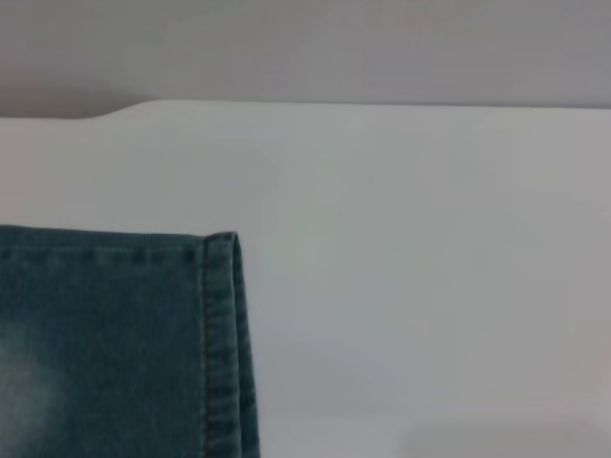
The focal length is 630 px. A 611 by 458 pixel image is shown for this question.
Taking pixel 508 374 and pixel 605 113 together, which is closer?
pixel 508 374

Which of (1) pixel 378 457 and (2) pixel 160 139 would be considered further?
(2) pixel 160 139

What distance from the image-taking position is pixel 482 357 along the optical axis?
1.085ft

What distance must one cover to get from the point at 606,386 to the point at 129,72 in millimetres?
348

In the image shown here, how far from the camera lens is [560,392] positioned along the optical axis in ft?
1.052

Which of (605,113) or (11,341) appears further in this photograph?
(605,113)

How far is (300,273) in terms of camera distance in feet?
1.181

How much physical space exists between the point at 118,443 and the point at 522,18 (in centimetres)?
34.3

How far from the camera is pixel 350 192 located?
0.405m

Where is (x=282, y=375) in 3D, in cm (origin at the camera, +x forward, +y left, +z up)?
(31.7, 1.2, -7.3)

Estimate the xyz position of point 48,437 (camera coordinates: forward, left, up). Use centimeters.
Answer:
(28.9, 11.6, -9.5)

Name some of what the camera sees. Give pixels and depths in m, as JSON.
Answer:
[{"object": "leg hem", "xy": [221, 362], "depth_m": 0.316}]

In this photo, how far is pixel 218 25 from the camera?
406 mm

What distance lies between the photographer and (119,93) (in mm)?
449

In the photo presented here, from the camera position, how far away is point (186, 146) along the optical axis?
0.425 m

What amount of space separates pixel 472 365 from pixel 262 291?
117 millimetres

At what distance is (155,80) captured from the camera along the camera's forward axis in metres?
0.441

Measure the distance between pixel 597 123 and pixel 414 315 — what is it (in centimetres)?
23.0
